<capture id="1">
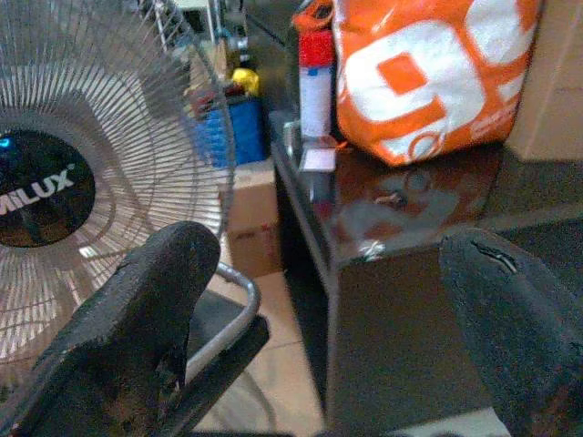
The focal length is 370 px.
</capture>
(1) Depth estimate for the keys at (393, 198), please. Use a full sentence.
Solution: The distance between the lens and the keys at (393, 198) is 55.4 centimeters.
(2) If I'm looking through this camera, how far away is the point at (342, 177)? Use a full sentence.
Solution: The point at (342, 177) has a depth from the camera of 61.1 centimeters.
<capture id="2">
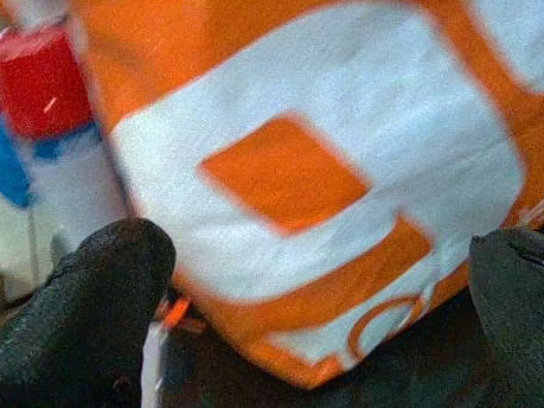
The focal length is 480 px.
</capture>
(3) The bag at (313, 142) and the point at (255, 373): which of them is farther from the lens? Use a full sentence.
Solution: Between the bag at (313, 142) and the point at (255, 373), the greater distance from the camera belongs to the point at (255, 373).
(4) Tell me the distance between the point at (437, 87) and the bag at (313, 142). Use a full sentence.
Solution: Between the point at (437, 87) and the bag at (313, 142), the distance is 6.4 centimeters.
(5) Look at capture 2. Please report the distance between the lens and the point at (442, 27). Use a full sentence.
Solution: The distance from the camera to the point at (442, 27) is 20.9 centimeters.
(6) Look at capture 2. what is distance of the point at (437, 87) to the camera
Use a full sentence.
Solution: The range from the camera to the point at (437, 87) is 22.3 centimeters.
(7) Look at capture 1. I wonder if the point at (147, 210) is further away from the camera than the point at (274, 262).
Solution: No.
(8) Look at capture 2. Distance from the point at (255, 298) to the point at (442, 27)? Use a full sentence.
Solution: The point at (442, 27) and the point at (255, 298) sit about 16.3 centimeters from each other.
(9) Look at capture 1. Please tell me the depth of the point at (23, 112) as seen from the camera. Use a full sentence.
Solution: In camera coordinates, the point at (23, 112) has a depth of 29.2 centimeters.
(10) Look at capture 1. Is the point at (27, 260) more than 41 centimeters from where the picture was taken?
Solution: No.
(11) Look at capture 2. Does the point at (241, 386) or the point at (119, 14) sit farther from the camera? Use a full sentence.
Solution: Comparing the point at (241, 386) with the point at (119, 14), the object at greater depth is the point at (241, 386).
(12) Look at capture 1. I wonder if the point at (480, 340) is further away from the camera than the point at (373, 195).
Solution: No.
